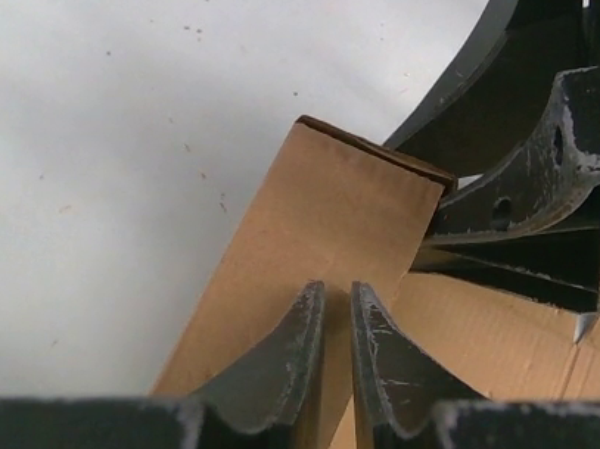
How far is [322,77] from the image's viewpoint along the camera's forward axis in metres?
0.268

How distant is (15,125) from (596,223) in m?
0.232

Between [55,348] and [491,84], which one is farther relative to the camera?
[55,348]

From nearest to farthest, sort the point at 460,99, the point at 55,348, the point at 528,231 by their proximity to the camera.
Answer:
1. the point at 528,231
2. the point at 460,99
3. the point at 55,348

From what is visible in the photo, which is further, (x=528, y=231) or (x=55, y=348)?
(x=55, y=348)

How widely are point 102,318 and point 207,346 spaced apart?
116 millimetres

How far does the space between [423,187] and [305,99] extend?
0.407ft

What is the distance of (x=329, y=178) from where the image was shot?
6.03 inches

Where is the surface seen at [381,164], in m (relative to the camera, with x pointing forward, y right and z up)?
(0.156, 0.022, 0.016)

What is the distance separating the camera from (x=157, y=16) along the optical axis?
26.8 cm

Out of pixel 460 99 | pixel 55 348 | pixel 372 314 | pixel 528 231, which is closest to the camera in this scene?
pixel 372 314

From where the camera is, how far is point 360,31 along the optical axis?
0.275 meters

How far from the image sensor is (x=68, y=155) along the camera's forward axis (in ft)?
0.828

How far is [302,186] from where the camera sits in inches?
6.00

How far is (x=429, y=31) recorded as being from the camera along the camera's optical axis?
0.278 metres

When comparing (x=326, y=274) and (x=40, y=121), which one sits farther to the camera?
(x=40, y=121)

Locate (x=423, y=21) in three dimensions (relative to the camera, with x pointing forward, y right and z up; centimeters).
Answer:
(27.9, 6.2, 10.1)

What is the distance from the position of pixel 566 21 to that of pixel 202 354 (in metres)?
0.121

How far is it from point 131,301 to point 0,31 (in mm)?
135

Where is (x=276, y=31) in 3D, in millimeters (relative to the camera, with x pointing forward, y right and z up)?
(271, -11, 92)

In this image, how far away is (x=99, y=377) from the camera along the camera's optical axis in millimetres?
236

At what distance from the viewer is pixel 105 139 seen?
25.5 centimetres

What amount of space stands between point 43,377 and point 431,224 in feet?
0.552
